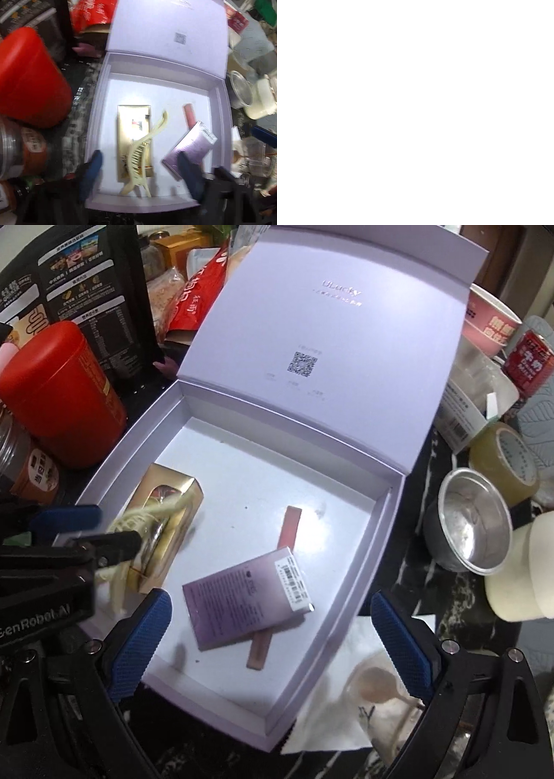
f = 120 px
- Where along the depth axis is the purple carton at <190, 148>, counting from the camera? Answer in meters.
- 0.171m
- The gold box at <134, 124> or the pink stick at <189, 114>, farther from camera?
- The pink stick
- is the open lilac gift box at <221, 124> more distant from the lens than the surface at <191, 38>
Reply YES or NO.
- YES
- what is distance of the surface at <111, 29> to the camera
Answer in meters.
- 0.153m
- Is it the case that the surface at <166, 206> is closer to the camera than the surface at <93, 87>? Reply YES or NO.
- YES
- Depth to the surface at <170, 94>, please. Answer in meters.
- 0.221m
